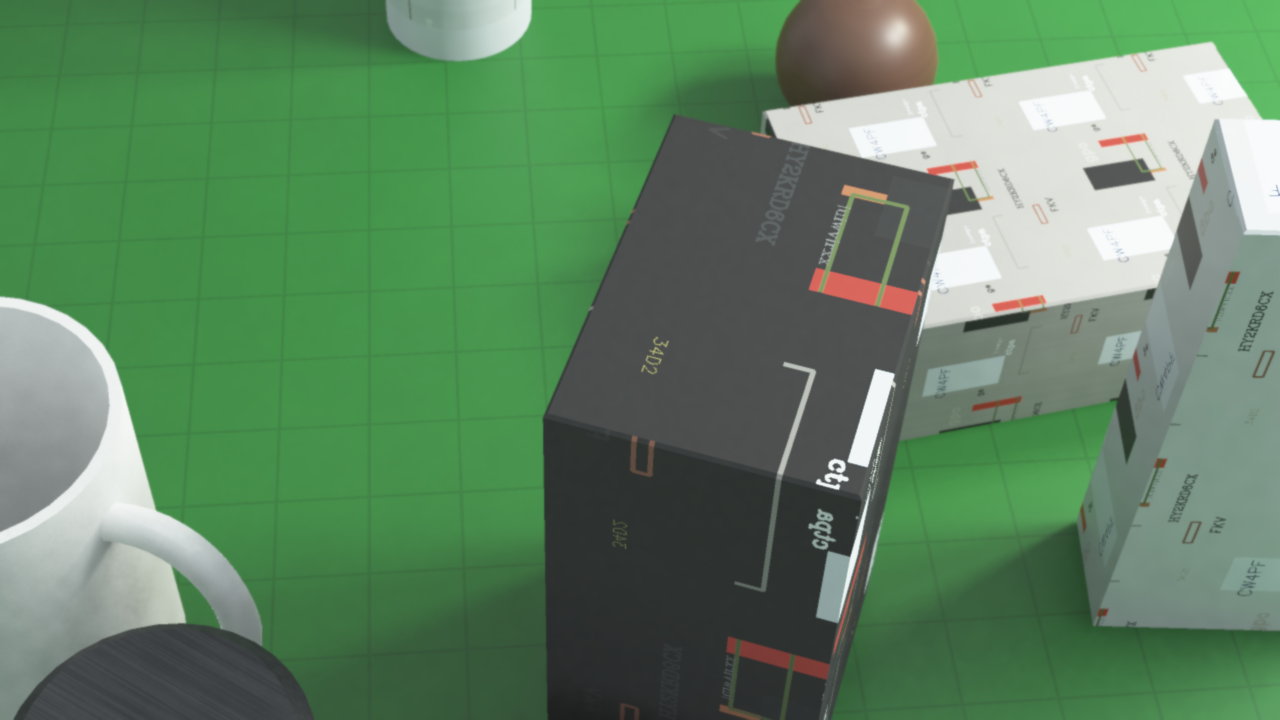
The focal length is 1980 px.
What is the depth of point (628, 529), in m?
0.427
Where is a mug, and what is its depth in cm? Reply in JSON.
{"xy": [93, 526], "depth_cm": 48.0}
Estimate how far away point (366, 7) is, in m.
0.745
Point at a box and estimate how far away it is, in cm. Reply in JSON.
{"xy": [733, 430], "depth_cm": 40.4}
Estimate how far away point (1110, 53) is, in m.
0.741
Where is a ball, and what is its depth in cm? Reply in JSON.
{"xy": [854, 50], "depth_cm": 66.4}
